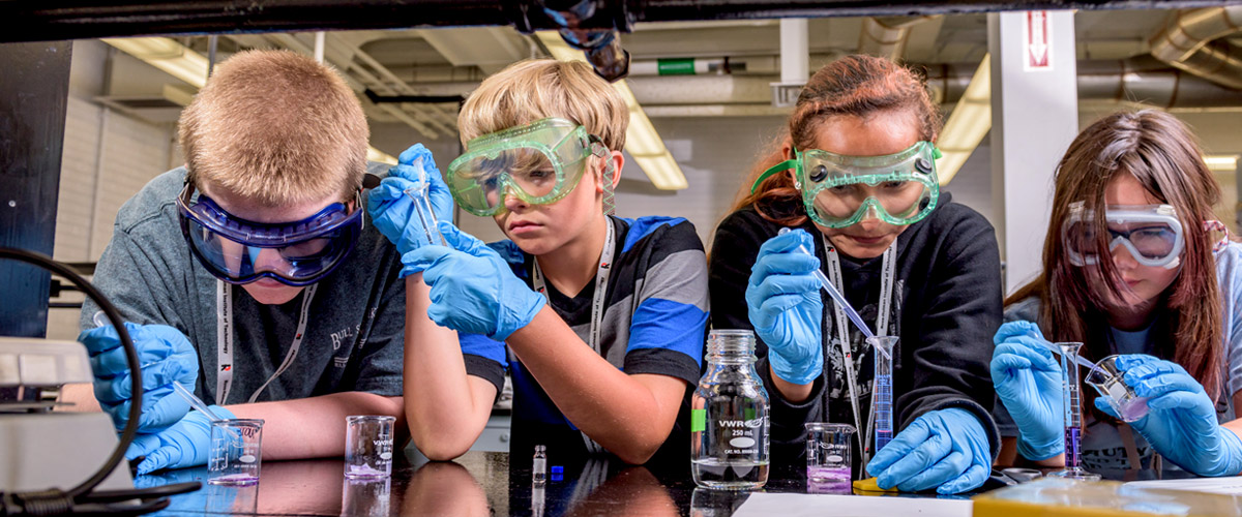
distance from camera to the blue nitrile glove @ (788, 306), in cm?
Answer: Looking through the camera, the blue nitrile glove @ (788, 306) is about 94.7 centimetres away.
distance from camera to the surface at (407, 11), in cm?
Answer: The estimated depth of the surface at (407, 11) from the camera is 55.1 centimetres.
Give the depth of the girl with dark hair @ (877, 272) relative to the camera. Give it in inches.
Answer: Relative to the camera, the girl with dark hair @ (877, 272) sits at a depth of 44.3 inches.
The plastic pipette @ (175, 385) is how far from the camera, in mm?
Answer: The plastic pipette @ (175, 385) appears at a camera distance of 923 millimetres.
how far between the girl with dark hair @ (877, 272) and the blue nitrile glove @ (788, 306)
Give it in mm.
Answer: Measured in 3D, the distance from the girl with dark hair @ (877, 272) to the blue nitrile glove @ (788, 306) is 218 millimetres.
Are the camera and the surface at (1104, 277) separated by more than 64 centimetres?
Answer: yep
